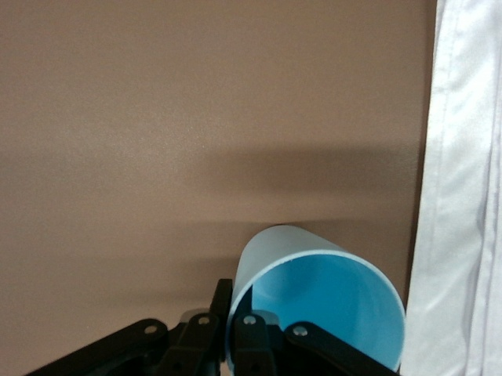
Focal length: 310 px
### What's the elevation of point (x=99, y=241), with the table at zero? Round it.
0 cm

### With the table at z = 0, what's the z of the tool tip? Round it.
4 cm

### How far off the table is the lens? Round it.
20 cm

